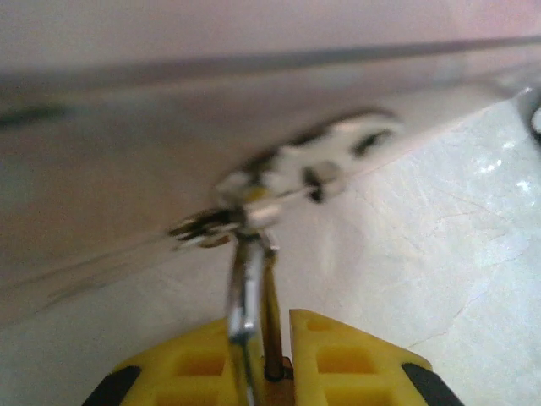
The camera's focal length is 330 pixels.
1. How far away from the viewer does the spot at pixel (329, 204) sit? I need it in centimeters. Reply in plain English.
The spot at pixel (329, 204) appears at a camera distance of 13.2 cm.
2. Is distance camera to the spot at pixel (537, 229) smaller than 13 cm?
no
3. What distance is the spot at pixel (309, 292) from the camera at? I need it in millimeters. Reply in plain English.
In camera coordinates, the spot at pixel (309, 292) has a depth of 115 mm.
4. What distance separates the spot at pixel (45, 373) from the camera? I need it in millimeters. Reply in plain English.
The estimated depth of the spot at pixel (45, 373) from the camera is 76 mm.
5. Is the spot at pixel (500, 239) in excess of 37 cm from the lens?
no
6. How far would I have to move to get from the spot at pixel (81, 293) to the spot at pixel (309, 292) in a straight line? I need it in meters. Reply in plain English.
The spot at pixel (81, 293) and the spot at pixel (309, 292) are 0.070 m apart.
